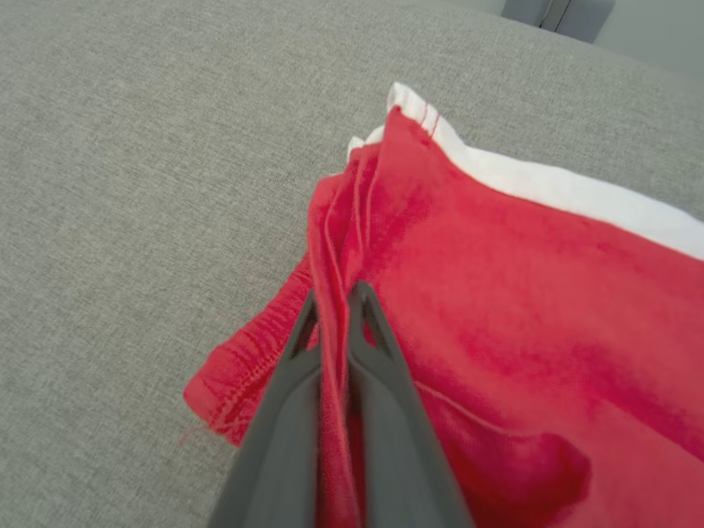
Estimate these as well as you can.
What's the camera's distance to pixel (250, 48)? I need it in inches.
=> 8.6
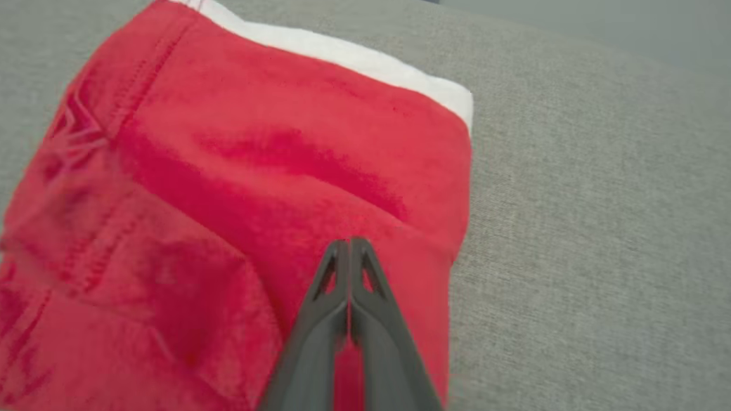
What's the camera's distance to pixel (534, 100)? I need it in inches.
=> 8.3
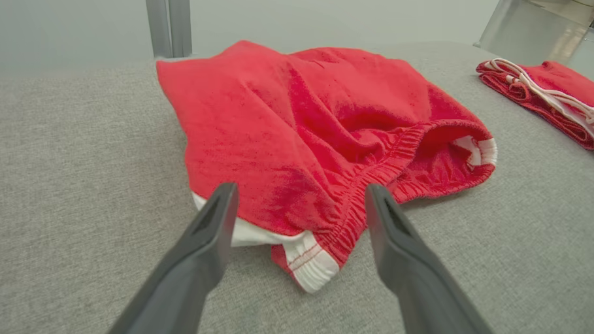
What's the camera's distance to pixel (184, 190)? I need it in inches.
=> 7.7
